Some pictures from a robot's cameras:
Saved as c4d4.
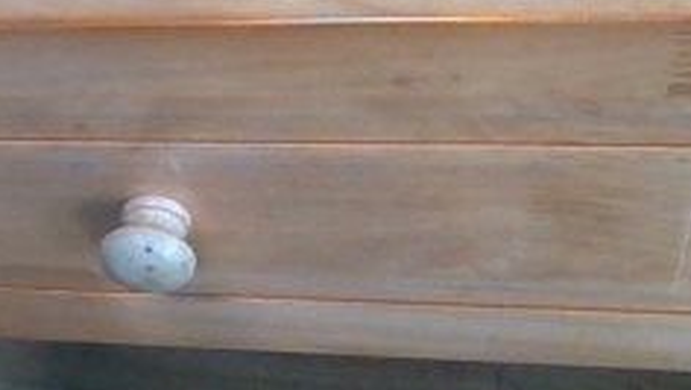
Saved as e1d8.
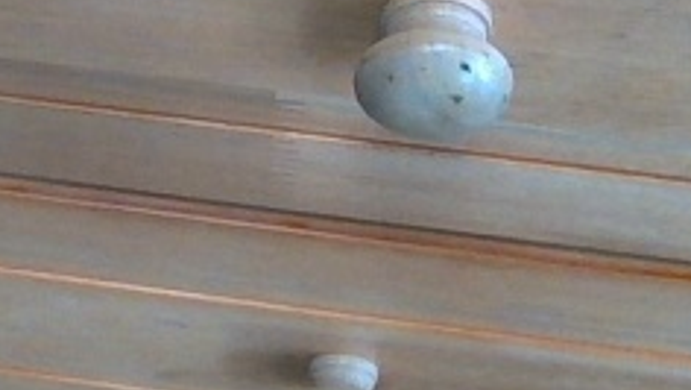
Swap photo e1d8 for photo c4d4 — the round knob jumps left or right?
left
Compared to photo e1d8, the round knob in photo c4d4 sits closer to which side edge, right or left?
left
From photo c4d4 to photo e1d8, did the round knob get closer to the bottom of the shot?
no
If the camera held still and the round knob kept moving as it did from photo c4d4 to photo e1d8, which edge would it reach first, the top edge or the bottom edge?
the top edge
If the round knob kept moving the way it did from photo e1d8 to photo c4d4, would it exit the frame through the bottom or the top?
the bottom
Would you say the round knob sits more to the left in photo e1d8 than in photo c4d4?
no
